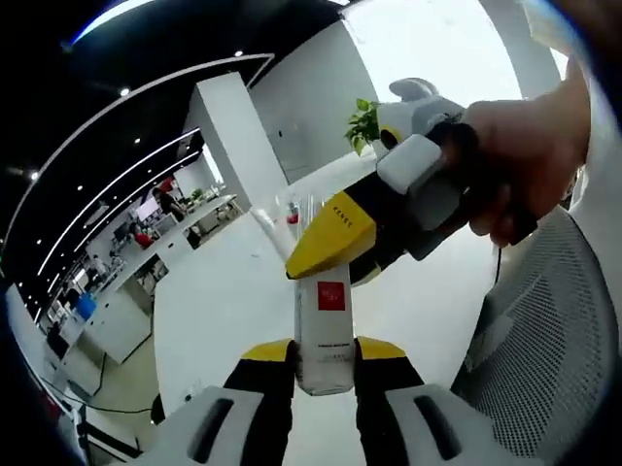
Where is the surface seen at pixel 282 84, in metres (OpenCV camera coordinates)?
(-0.619, -2.580, 2.512)

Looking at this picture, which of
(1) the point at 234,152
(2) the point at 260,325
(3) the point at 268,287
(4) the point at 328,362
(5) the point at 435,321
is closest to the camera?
(4) the point at 328,362

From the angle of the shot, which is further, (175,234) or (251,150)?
(251,150)

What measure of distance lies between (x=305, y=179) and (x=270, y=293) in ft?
3.36

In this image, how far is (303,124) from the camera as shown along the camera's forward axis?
9.239ft

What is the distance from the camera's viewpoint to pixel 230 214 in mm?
4165

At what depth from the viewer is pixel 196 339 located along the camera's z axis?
0.38 m

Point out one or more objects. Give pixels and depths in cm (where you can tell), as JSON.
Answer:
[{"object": "white table", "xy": [224, 291], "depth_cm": 51.0}, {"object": "white bottle", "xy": [326, 320], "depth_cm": 9.5}, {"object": "mesh chair", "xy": [544, 320]}]

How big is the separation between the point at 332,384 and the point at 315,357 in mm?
16

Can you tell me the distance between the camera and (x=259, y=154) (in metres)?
2.61

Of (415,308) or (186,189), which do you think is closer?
(415,308)

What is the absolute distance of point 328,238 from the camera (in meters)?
0.10

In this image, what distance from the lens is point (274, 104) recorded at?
2.84 metres

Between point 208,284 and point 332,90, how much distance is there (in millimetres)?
2798

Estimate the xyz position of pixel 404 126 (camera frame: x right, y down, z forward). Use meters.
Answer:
(0.063, -0.089, 0.126)

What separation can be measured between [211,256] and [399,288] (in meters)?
0.75

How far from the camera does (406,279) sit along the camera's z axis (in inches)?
12.86

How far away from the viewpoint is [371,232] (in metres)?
0.09
